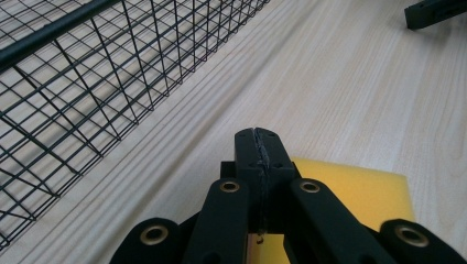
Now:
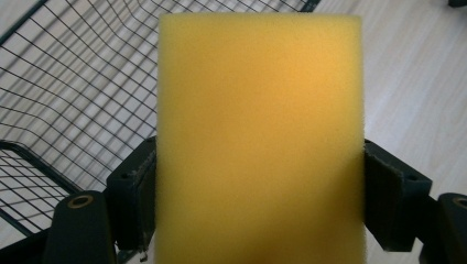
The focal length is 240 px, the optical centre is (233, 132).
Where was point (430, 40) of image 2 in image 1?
[396, 59]
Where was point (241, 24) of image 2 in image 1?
moved
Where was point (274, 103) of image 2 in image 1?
out of view
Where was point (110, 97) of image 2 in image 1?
out of view
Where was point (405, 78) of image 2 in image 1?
[377, 99]
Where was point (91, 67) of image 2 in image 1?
out of view
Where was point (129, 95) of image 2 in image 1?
out of view
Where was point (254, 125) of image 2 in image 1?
out of view
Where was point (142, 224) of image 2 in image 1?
on the gripper
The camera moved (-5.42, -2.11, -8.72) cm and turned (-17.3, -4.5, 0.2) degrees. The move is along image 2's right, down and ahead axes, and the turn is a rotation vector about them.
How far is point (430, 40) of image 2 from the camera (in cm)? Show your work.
In image 1: (396, 59)
Lens distortion: small
Without the rotation = (396, 59) rotated by (17.3, 4.5, -0.2) degrees = (455, -41)
Disparity in y = -41 − 40 = -81 px
Pixels from centre = -41 − 132 = -173 px
Depth = (focal length × move down − pixels from centre × move ahead) / disparity = (240 × (-2.11) − (-173) × (-8.72)) / (-81) = (-506.4 − 1508.56) / (-81) = -2014.96 / (-81) = 24.9 cm
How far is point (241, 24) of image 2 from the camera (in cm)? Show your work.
In image 1: it moved, so can't triangulate
Estimated depth ≈ 7.0 cm
